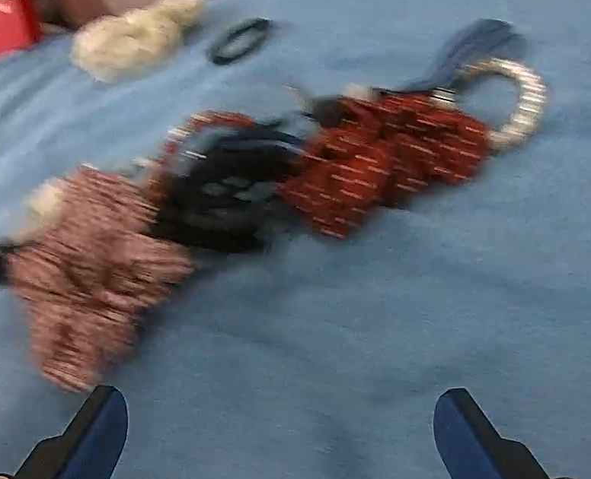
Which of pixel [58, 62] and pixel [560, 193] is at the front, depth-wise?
Pixel [560, 193].
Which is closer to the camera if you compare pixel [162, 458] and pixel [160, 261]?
Pixel [162, 458].
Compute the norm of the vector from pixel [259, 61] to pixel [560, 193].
Approx. 0.220 metres.
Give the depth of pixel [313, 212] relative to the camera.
Approx. 0.196 metres.
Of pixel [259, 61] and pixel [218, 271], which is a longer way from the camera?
Pixel [259, 61].
